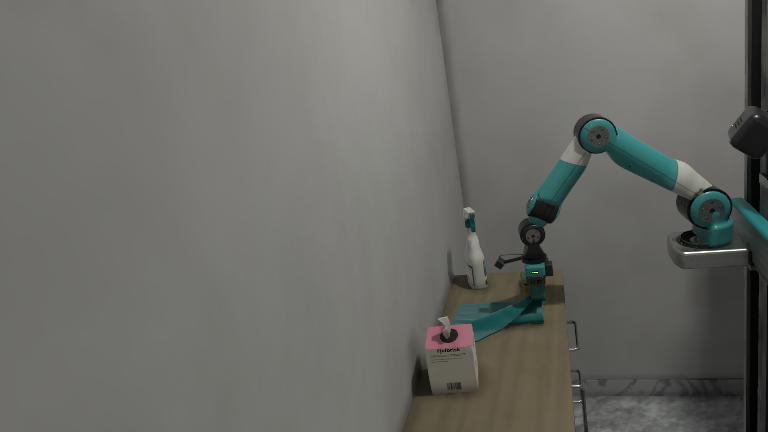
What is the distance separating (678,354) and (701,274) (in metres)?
0.364

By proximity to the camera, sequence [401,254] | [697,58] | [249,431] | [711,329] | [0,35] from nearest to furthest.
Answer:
[0,35] → [249,431] → [401,254] → [697,58] → [711,329]

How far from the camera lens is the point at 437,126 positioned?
2.085m

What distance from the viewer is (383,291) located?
1309 mm

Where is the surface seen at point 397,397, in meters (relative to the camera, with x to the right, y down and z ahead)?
(0.030, 0.405, 1.344)

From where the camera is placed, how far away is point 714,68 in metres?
2.116

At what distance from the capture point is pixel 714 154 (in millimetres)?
2204

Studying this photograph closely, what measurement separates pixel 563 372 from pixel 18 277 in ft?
4.206

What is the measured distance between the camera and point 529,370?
1.492 meters

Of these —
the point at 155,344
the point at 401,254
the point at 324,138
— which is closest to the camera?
the point at 155,344

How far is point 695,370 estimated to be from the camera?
247.9 centimetres

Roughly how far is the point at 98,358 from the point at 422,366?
3.836ft

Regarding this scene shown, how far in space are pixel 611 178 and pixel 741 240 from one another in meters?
0.760

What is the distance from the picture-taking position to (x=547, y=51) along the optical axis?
7.320ft

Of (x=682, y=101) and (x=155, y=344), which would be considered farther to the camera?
(x=682, y=101)

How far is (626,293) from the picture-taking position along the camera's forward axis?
8.030 feet

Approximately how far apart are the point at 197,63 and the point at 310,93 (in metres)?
0.331

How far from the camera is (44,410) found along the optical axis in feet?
1.481

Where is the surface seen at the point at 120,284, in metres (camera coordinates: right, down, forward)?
(-0.236, 0.061, 0.539)

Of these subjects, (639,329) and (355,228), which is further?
(639,329)

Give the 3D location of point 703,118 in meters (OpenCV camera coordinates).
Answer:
(1.153, -0.352, 2.175)

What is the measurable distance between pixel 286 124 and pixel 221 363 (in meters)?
0.378

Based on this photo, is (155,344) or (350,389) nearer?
(155,344)
